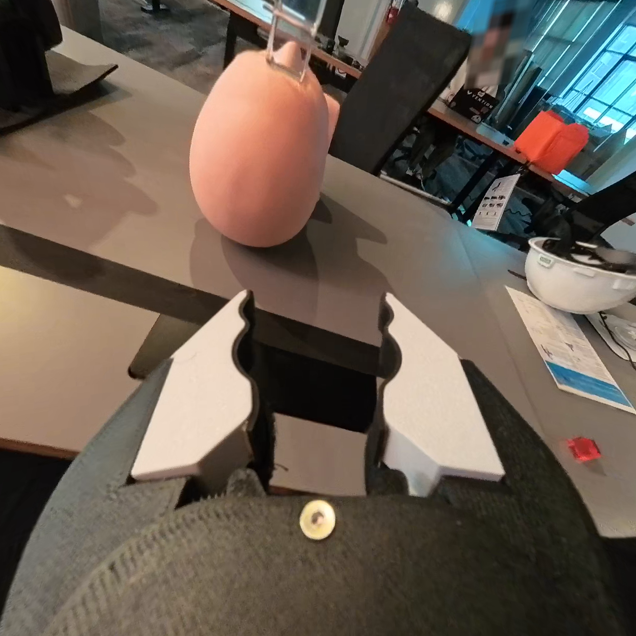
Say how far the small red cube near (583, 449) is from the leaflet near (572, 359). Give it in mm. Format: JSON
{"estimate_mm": 261}
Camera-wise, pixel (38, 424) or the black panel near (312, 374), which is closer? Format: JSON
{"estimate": "pixel (38, 424)"}
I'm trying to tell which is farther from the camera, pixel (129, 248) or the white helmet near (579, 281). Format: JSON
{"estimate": "white helmet near (579, 281)"}
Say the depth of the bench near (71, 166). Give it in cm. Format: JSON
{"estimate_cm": 38.1}
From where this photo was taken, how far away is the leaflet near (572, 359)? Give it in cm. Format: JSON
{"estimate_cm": 60.5}
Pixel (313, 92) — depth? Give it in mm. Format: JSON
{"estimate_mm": 306}
